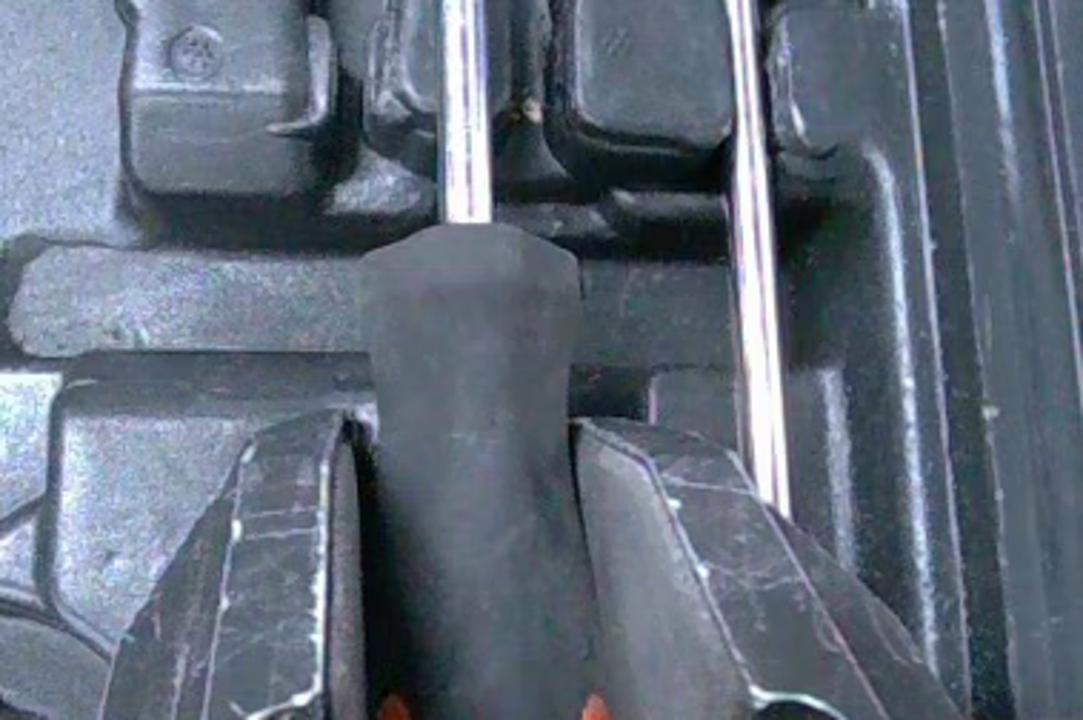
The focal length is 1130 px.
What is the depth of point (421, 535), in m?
0.099
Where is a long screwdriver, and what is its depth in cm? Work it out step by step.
Pixel: (472, 310)
Endpoints: (363, 295), (577, 286)
Size in pixels = √((577 - 363)² + (295 - 286)²) = 214 px
Physical size ≈ 2.0 cm
Depth = focal length · physical size / size in pixels = 1130 · 2.0 / 214 = 10.6 cm
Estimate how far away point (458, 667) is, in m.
0.096
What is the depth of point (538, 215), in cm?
12.5
